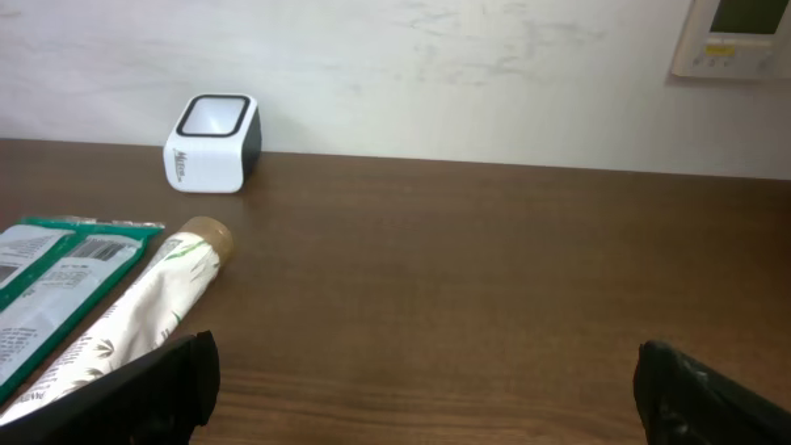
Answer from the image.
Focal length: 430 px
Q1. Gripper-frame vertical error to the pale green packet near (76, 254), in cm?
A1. down 12 centimetres

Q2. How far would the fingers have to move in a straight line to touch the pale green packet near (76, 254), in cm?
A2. 41 centimetres

